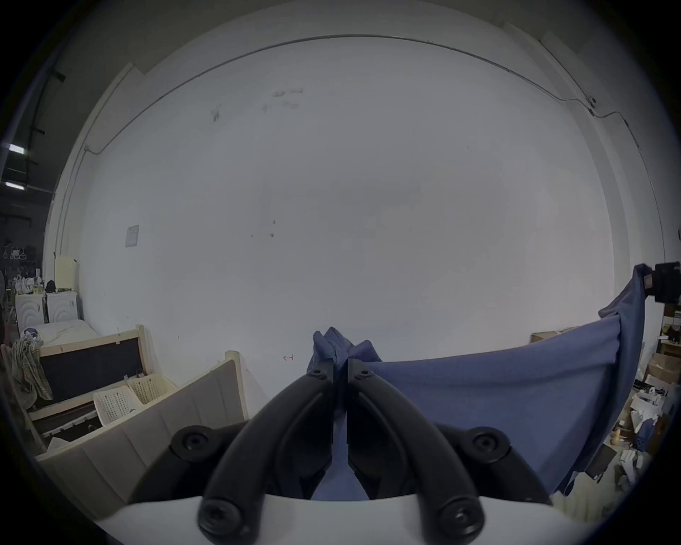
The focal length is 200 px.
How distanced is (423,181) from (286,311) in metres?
0.828

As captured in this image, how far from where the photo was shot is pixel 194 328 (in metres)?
0.874

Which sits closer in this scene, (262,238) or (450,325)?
(450,325)

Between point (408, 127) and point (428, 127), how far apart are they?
0.109 metres

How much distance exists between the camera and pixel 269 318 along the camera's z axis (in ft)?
2.788

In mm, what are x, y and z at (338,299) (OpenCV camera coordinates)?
(-7, 111, 825)

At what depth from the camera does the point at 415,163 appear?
0.802 m

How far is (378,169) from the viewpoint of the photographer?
0.819 m

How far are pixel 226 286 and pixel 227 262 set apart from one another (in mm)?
112

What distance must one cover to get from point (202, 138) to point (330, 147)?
0.894m

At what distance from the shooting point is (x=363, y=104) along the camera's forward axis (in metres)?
0.843

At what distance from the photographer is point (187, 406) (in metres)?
0.453

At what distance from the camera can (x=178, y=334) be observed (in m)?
0.880

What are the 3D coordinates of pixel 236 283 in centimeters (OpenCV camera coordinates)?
(-48.4, 5.1, 86.5)

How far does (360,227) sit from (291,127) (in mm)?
673

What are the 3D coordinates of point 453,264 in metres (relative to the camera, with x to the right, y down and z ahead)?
(0.482, -0.034, 0.778)

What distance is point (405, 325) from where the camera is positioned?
79.6 centimetres

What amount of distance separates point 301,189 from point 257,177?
0.248 metres

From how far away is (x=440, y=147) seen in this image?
792mm

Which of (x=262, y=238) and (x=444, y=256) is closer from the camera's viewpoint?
(x=444, y=256)
